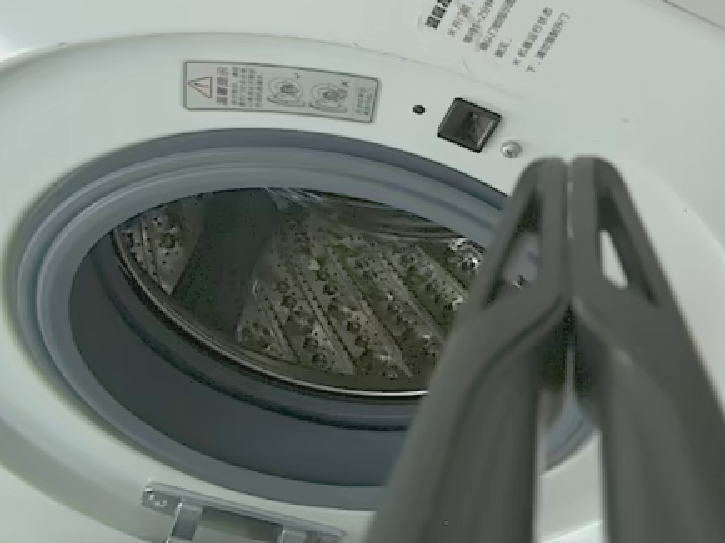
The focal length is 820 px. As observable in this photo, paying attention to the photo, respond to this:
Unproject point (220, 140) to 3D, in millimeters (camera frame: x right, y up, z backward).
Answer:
(-64, 61, -399)

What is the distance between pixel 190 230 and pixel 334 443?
21.1 centimetres

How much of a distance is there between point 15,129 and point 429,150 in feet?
0.611

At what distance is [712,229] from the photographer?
354 millimetres

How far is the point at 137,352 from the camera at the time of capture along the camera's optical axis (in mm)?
612

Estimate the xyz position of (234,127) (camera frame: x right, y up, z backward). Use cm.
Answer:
(-5.7, 6.6, -38.9)

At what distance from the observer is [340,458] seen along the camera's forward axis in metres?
0.652

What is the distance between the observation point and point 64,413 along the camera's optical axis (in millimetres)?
605

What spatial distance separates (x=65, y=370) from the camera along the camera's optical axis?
0.558 metres

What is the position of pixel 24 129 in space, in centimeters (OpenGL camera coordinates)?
(-15.0, 6.7, -41.0)

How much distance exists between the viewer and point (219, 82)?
1.214 ft

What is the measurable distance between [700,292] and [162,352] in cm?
38.7

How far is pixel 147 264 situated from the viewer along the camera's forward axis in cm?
64.6

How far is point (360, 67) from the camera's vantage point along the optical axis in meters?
0.349

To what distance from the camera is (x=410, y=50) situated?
314mm

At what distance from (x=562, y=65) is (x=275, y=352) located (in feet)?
1.499

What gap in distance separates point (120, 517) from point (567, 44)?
516 millimetres
